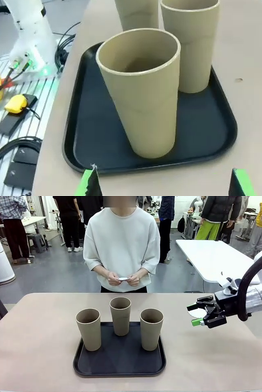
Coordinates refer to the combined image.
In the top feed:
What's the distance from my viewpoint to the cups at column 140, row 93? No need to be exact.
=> 23 cm
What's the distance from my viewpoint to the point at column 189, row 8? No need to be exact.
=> 36 cm
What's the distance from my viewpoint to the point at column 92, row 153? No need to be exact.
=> 35 cm
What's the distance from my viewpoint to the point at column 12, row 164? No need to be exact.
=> 52 cm
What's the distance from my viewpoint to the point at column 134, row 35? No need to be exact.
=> 27 cm
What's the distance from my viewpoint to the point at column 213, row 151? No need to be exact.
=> 32 cm
